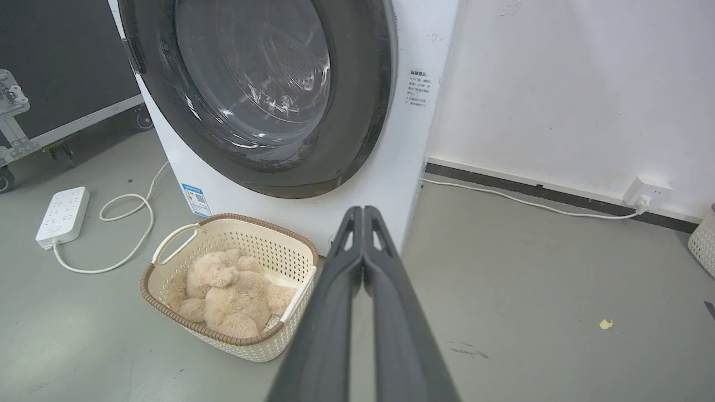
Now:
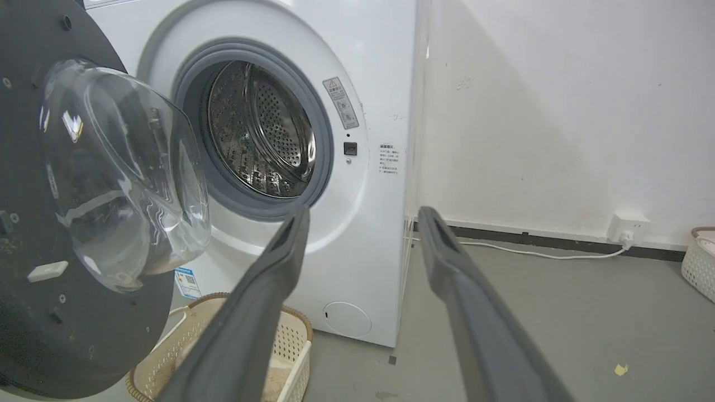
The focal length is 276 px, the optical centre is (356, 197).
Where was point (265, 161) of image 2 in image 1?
[275, 81]
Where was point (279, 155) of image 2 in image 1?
[290, 76]
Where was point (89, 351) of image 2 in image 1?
moved
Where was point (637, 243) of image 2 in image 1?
[652, 209]
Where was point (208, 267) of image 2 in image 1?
[217, 186]
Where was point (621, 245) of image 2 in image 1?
[635, 209]
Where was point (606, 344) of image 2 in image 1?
[597, 300]
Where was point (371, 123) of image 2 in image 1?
[404, 42]
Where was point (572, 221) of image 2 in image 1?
[591, 179]
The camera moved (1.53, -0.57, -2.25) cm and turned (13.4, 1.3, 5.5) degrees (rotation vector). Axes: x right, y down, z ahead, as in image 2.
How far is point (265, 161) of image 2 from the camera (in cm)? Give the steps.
In image 1: (275, 81)
Lens distortion: small
Corrected for the turn = (275, 81) rotated by (-13.4, -1.3, -5.5) degrees = (266, 159)
Disparity in y = 159 − 161 = -2 px, too small to triangulate
Estimated depth ≈ 89.8 cm
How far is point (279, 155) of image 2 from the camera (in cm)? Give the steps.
In image 1: (290, 76)
Lens distortion: small
Corrected for the turn = (290, 76) rotated by (-13.4, -1.3, -5.5) degrees = (280, 153)
Disparity in y = 153 − 155 = -2 px, too small to triangulate
Estimated depth ≈ 92.0 cm
